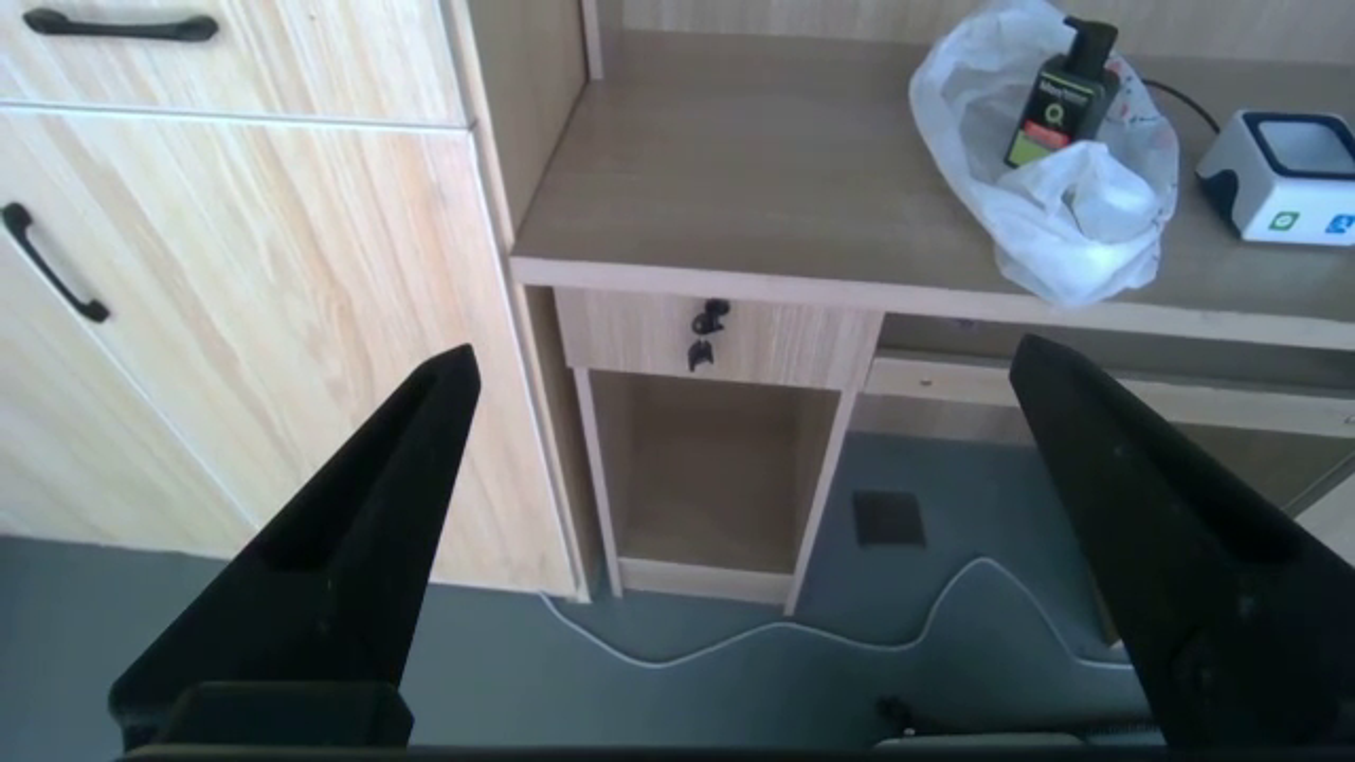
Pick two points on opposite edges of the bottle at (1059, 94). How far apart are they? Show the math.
True span ≈ 5.9 cm
Endpoints: (1035, 82), (1102, 115)
Span in pixels = √((1102 − 1035)² + (115 − 82)²) = 75 px
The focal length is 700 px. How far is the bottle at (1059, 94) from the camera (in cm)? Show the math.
Distance from the camera = focal length × true span ÷ span in pixels = 700 × 5.9 ÷ 75 = 55.1 cm
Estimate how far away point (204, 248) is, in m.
0.557
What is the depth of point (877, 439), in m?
1.165
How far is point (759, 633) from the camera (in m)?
0.976
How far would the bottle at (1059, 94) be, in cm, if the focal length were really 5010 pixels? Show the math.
Distance from the camera = focal length × true span ÷ span in pixels = 5010 × 5.9 ÷ 75 = 394.1 cm
